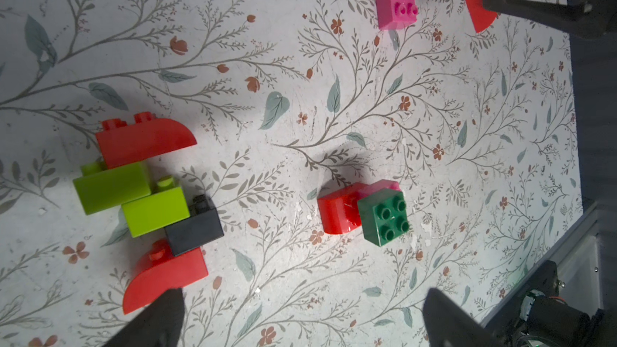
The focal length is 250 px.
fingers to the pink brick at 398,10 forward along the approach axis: 7.9 inches
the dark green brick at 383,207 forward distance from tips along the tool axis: 3.4 inches
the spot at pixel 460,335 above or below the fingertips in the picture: below
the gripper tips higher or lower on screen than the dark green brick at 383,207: lower
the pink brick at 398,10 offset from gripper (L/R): right: 3.6 inches
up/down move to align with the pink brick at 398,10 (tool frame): up: 3.9 inches
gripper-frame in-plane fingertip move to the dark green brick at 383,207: right: 2.4 inches / down: 1.0 inches
